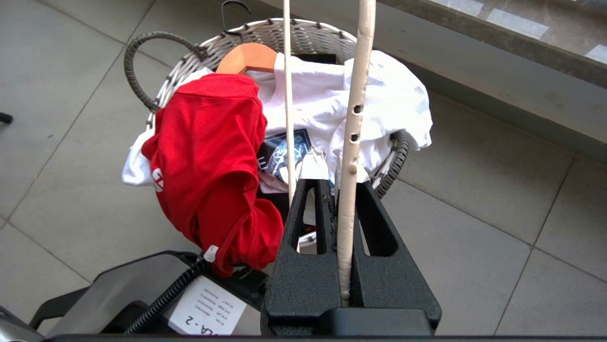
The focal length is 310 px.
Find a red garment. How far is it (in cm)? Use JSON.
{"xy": [201, 148], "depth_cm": 35.5}
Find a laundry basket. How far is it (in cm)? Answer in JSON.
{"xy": [317, 38], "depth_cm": 47.9}
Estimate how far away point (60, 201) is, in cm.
84.3
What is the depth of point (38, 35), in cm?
96.8
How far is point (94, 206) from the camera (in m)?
0.824
